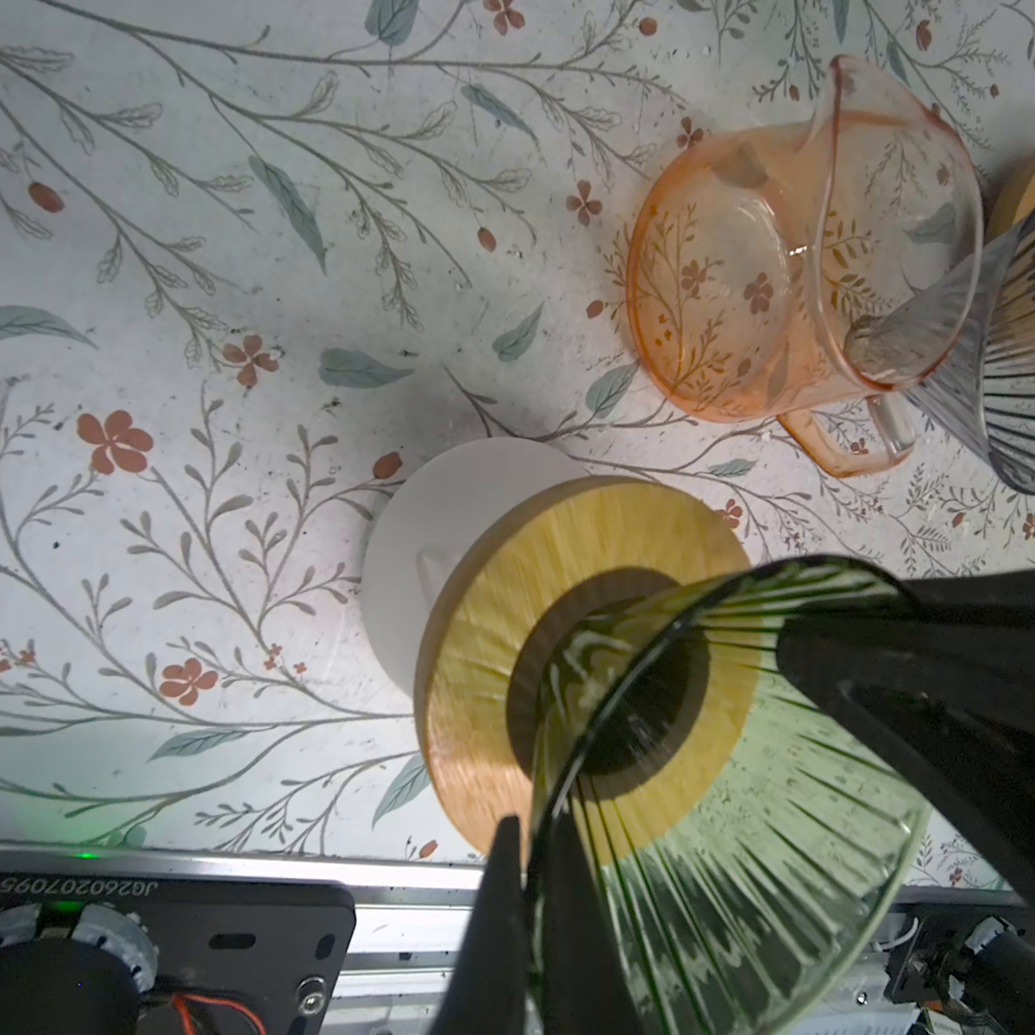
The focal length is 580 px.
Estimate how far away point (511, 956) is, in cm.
6.6
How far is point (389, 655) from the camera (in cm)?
21.9
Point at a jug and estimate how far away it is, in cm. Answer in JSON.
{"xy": [799, 224], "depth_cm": 16.8}
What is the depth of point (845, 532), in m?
0.317
